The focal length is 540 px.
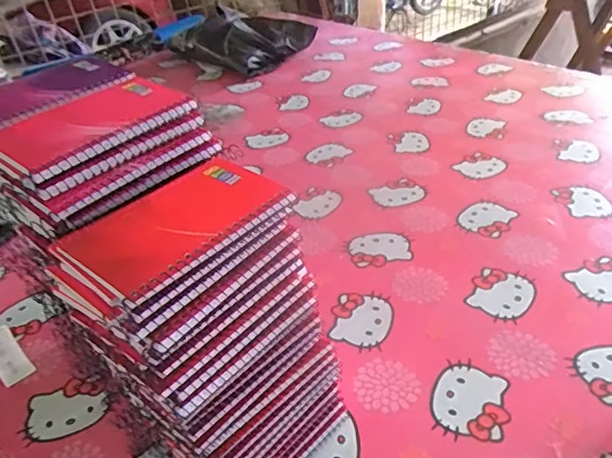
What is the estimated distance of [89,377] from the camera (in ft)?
1.906

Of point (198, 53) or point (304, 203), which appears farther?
point (198, 53)

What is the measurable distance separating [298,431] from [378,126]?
27.09 inches

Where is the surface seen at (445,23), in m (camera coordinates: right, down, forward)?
(0.651, -0.958, 2.499)

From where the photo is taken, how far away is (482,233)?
70.9 centimetres

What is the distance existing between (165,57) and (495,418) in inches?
54.48

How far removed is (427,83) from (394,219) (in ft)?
1.701

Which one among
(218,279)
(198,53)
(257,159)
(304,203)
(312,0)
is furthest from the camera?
(312,0)

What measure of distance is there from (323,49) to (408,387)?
112.6cm

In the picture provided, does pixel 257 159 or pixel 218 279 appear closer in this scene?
pixel 218 279

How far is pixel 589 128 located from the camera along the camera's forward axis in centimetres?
92.5

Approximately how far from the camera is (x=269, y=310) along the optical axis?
39.0 centimetres

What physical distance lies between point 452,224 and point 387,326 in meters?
0.210

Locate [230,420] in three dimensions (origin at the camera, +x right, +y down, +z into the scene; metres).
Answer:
(-0.055, 0.140, 0.391)

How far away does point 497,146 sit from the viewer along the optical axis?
35.80 inches

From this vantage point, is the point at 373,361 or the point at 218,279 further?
the point at 373,361

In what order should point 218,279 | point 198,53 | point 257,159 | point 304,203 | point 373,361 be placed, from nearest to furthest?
point 218,279, point 373,361, point 304,203, point 257,159, point 198,53

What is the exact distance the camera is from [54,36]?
165.2 centimetres

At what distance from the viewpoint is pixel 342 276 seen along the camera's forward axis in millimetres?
666

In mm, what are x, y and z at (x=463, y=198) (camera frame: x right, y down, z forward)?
(233, -45, 777)

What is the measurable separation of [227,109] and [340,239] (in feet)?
1.797

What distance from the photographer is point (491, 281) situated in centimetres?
63.0

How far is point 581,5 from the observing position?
198.9 cm
